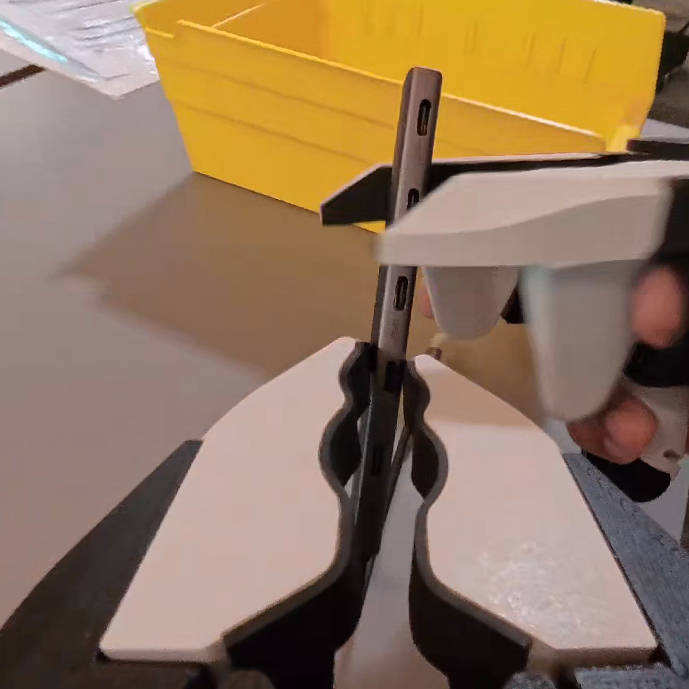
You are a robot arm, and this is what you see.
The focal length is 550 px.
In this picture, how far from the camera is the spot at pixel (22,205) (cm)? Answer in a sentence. The spot at pixel (22,205) appears at a camera distance of 39.3 cm.
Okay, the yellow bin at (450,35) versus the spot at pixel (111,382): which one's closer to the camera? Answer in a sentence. Between the yellow bin at (450,35) and the spot at pixel (111,382), the one closer to the camera is the spot at pixel (111,382).
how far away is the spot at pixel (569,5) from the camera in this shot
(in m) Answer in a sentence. The camera sees the spot at pixel (569,5) at a depth of 0.407 m.
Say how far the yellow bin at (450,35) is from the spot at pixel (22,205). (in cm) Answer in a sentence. A straight line from the yellow bin at (450,35) to the spot at pixel (22,205) would be 34.0 cm long.
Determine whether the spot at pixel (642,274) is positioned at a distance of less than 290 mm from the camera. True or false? true
